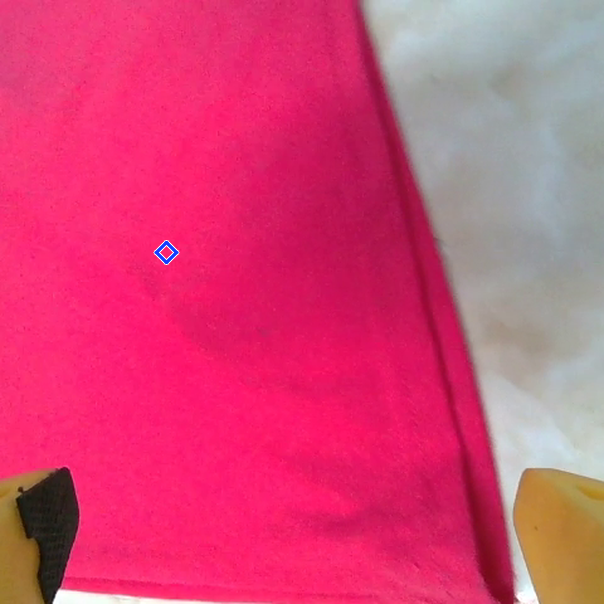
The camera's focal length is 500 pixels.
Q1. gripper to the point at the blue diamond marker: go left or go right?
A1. To bring the tool in line with the point at the blue diamond marker, nudge it left.

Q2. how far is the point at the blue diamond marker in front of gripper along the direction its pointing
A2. The axial distance from the jaws to the point at the blue diamond marker is 13.8 centimeters.

